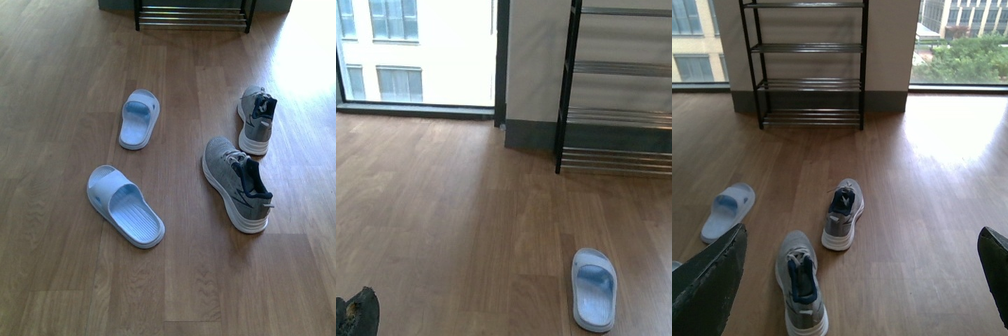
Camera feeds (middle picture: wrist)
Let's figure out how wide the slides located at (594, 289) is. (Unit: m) Probably around 0.092 m.
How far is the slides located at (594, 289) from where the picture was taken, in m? The slides located at (594, 289) sits about 0.811 m away.
